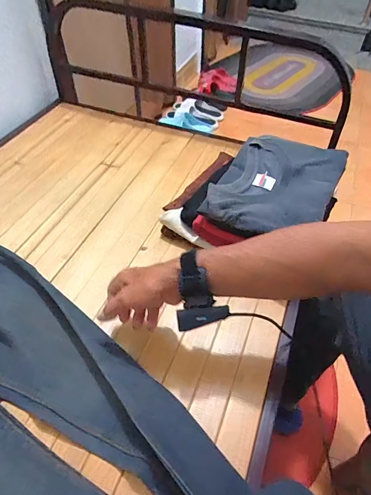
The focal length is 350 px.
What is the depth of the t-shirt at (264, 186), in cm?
66.8
